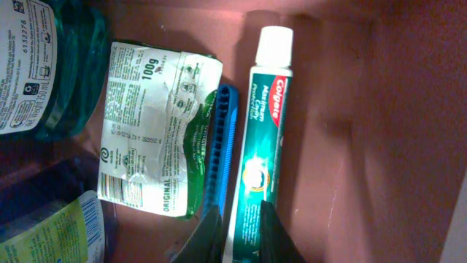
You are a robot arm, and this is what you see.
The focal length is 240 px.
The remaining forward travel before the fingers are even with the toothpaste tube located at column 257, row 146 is 4 cm.
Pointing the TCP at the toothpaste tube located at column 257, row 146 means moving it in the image up.
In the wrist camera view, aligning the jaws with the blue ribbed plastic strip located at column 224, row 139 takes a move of 0 cm left and 1 cm up.
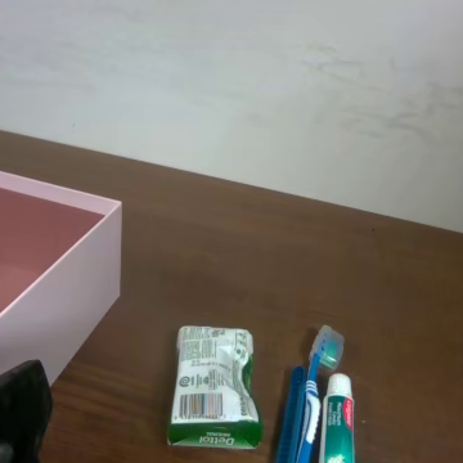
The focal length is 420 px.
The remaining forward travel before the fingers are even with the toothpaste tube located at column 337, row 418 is 12 cm.
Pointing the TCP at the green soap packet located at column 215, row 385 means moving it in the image down.
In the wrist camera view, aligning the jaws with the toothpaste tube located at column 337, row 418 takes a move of 6 cm right and 15 cm down.
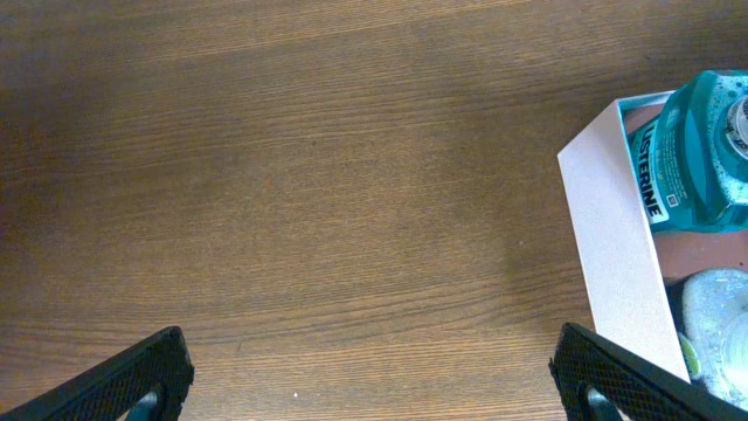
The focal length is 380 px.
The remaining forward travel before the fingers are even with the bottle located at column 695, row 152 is 10 cm.
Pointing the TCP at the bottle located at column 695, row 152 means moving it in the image up.
